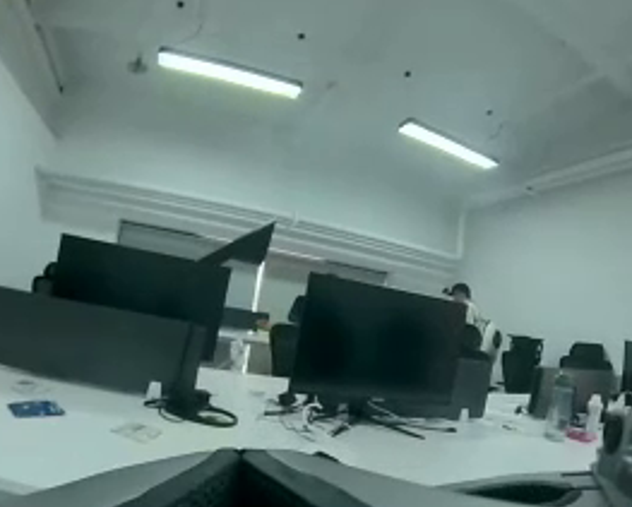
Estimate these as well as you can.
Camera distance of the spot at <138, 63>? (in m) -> Roughly 2.735 meters
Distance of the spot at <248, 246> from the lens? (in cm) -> Roughly 100.6 centimeters
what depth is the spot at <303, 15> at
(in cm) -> Roughly 280.2 centimeters
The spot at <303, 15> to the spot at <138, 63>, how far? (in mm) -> Roughly 1495 millimeters
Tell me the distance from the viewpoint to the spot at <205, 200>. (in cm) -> Roughly 363.1 centimeters
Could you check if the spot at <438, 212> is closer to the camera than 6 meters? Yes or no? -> Yes
